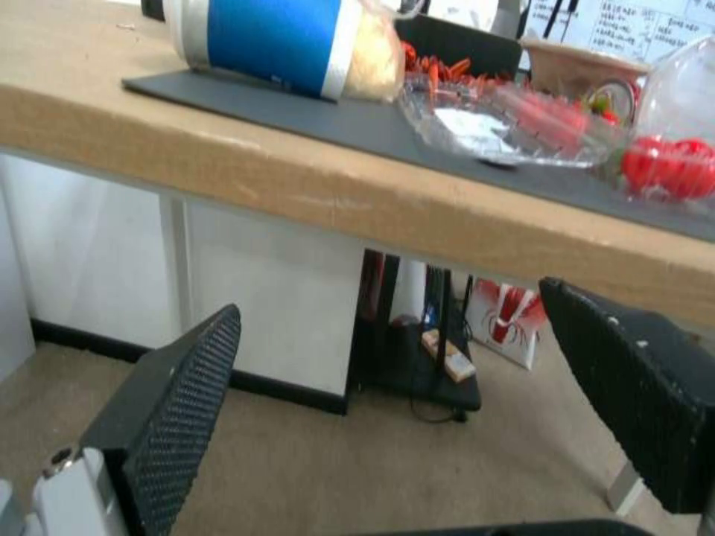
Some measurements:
**Question:** Nearer to camera: the surface at x=309, y=108, or the surface at x=322, y=265?
**Answer:** The surface at x=309, y=108

**Question:** Estimate the true distance between the surface at x=205, y=261 and the surface at x=634, y=215. Use centimetres.
**Answer:** 90.5 cm

**Question:** Looking at this photo, what's the depth of the surface at x=324, y=276 in centimetres?
**Answer:** 91.8 cm

